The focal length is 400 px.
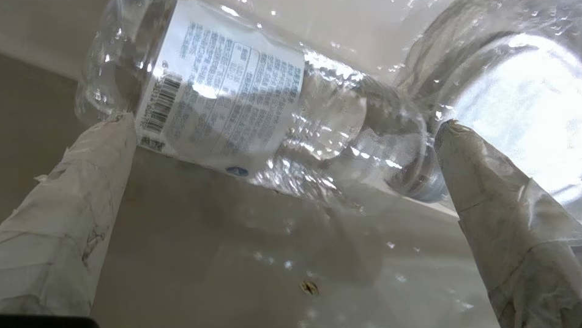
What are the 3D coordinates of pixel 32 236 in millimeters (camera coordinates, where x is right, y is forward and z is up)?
(-49, 70, -14)

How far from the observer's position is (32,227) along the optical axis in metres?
0.072

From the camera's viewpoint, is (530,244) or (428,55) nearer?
(530,244)

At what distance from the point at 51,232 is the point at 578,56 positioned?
0.813 feet

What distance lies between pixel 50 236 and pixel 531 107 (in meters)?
0.234

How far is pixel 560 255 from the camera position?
0.263 feet

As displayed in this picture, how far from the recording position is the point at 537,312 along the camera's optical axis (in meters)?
0.083

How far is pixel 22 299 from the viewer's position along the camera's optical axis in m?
0.061

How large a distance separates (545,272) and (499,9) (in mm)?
174

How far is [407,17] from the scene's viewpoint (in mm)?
216

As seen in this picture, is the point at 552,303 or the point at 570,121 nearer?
the point at 552,303

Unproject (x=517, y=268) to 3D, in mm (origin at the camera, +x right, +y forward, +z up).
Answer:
(47, 88, -22)

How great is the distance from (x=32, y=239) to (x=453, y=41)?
214 millimetres

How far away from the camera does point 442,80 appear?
0.713 ft

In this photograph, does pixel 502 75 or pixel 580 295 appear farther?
pixel 502 75

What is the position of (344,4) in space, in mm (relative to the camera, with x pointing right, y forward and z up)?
(27, 203, 82)

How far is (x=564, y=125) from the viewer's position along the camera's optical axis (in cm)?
23.0

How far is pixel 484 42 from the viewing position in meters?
0.210

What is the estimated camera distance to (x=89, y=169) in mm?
88

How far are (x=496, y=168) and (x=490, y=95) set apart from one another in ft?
0.429
